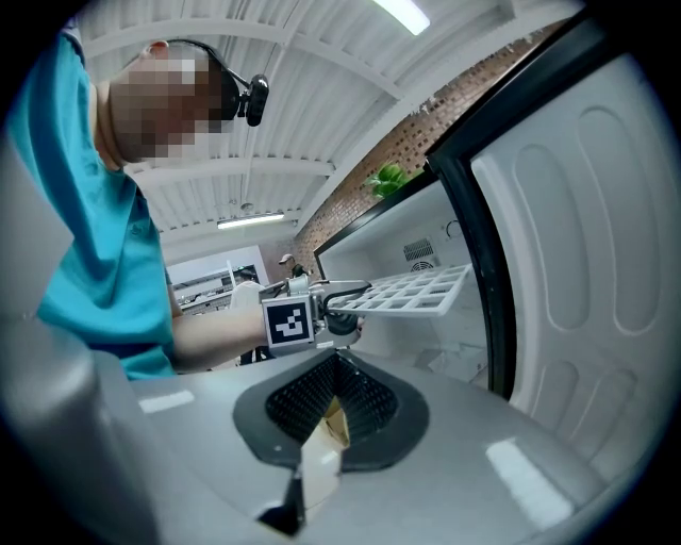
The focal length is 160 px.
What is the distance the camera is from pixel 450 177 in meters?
0.12

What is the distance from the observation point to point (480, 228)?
11.5 cm

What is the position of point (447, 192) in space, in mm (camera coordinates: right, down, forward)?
(109, -78, 137)

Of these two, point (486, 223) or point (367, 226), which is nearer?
point (486, 223)

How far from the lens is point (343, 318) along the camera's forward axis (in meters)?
0.23

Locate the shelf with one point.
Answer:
(409, 291)

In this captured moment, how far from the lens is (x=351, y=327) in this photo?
226mm

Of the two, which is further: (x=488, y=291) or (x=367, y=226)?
(x=367, y=226)

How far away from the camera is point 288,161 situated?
2846 millimetres

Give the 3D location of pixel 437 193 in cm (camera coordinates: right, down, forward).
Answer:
(14.6, -11.4, 20.6)

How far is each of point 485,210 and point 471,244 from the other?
3.5cm

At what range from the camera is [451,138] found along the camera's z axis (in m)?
0.10

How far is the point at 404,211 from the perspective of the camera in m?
0.26

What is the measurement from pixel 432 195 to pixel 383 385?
10.01 inches

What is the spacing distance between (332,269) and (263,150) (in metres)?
3.18

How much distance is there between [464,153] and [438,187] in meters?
0.10

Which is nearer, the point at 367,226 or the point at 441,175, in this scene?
the point at 441,175

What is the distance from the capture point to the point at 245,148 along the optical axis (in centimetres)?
210.9
